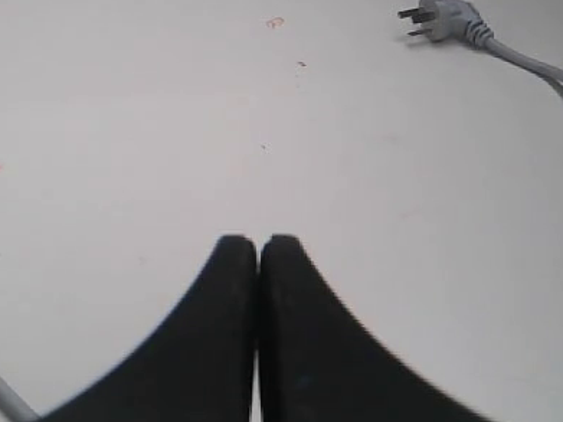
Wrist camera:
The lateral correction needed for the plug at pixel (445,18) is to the right.
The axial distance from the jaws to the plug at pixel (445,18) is 39.7 cm.
